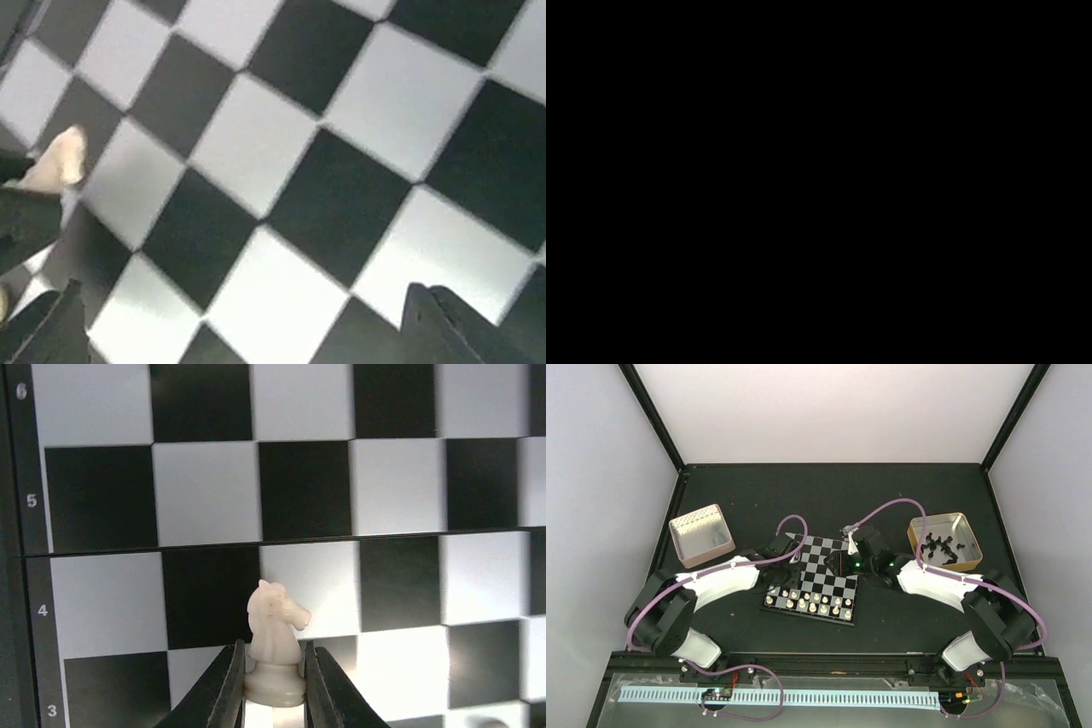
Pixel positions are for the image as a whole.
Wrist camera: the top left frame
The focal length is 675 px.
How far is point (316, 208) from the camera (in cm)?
17.9
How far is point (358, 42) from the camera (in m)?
0.18
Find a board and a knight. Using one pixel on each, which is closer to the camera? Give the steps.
Board: at (421, 36), depth ≈ 17.4 cm
Knight: at (57, 160), depth ≈ 21.8 cm
Compare the depths: 17.4 < 21.8
Answer: board
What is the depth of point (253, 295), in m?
0.18
